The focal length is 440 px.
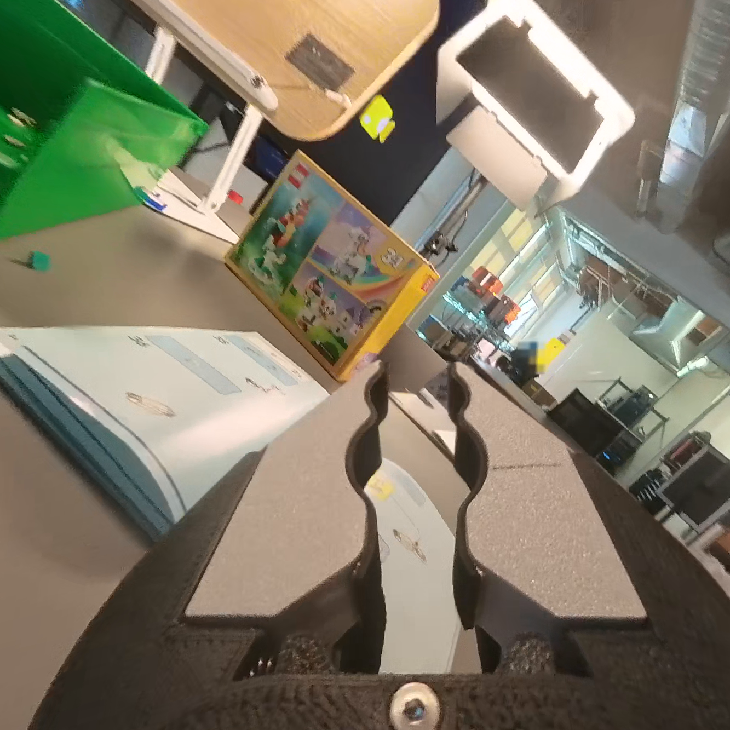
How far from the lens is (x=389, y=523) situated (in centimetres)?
24.5

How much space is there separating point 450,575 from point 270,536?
221 mm

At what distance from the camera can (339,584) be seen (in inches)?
2.63

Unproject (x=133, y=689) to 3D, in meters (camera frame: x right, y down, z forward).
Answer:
(-0.029, 0.042, 0.056)

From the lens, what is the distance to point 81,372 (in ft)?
0.650

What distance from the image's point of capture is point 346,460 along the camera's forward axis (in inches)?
3.64

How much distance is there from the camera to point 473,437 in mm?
97

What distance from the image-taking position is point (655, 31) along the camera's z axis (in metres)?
3.064

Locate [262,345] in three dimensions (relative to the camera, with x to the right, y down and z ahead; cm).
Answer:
(-7.2, -1.1, 33.7)

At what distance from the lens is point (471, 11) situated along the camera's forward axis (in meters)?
1.872

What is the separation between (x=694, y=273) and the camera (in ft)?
13.893

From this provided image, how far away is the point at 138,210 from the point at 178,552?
471 mm

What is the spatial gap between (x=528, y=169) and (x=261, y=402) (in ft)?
2.249

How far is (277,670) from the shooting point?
0.060m

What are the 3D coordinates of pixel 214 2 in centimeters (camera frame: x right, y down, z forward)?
(-15.6, -39.0, 55.0)

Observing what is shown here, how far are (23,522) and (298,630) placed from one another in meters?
0.129
